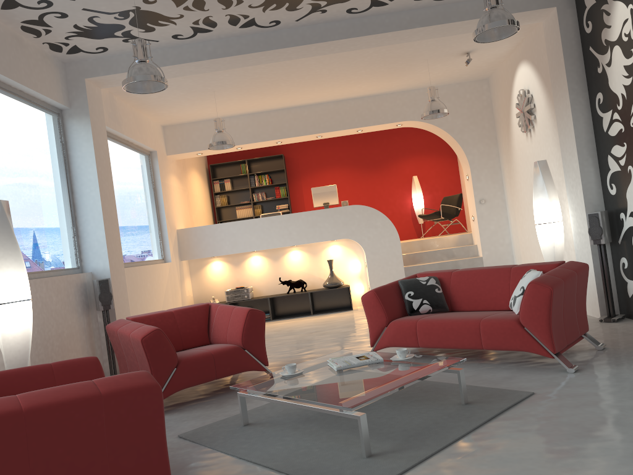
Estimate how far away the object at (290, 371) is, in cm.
381.7
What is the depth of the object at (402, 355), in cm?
382.0
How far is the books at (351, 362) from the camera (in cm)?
390.2
